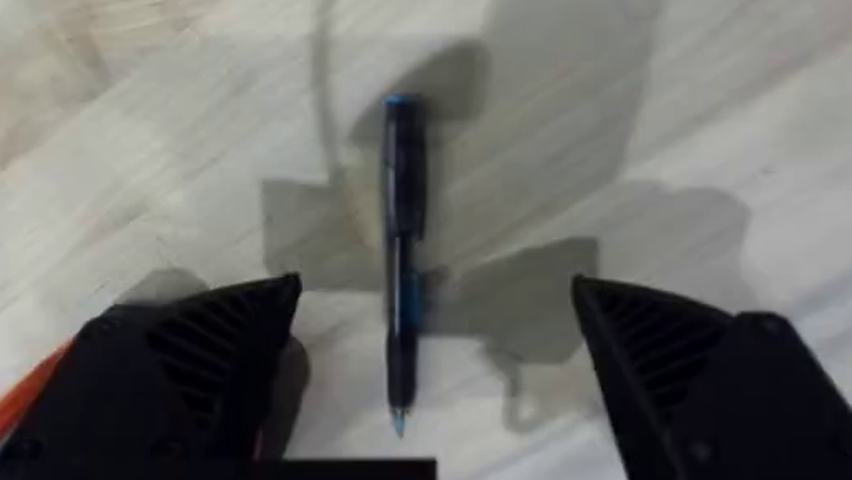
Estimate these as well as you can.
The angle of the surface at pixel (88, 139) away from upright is 90 deg.
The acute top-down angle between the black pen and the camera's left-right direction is 89 deg.
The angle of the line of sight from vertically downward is 18 deg.
